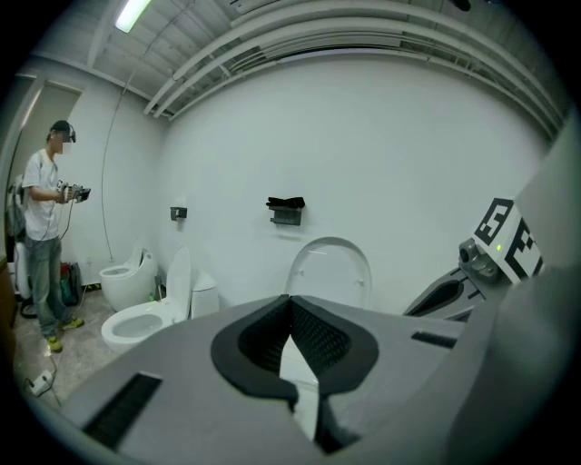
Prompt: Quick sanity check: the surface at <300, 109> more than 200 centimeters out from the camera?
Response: no

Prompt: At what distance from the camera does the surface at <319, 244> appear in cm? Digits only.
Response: 59.5

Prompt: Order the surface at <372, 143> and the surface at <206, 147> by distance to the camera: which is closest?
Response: surface at <372, 143>

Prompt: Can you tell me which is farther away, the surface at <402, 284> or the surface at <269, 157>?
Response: surface at <269, 157>

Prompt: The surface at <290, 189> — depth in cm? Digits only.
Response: 81.9

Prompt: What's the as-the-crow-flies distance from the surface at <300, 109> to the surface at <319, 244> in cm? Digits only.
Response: 97.1

